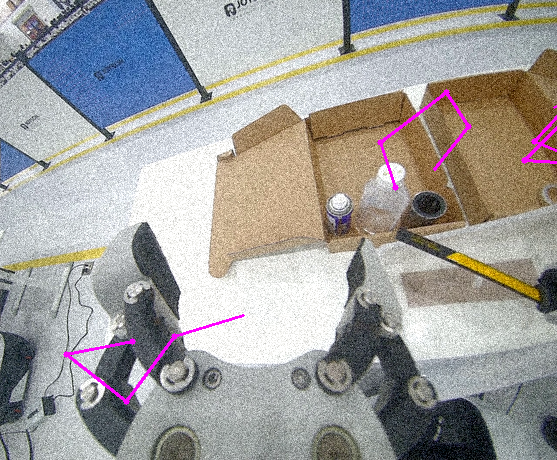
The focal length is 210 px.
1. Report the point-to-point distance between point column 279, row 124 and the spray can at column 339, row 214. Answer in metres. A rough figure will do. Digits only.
0.3
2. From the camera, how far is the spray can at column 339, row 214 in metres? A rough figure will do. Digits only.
0.3
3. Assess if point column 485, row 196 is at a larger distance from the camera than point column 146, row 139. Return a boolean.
false
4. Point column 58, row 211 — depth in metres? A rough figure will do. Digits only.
2.2
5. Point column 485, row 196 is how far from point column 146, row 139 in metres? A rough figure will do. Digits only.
2.8
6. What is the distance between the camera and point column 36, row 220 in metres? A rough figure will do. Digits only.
2.4
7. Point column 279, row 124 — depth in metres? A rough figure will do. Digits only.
0.5
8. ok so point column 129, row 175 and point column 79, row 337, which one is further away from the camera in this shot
point column 129, row 175
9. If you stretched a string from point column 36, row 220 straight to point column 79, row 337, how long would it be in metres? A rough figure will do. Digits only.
1.9
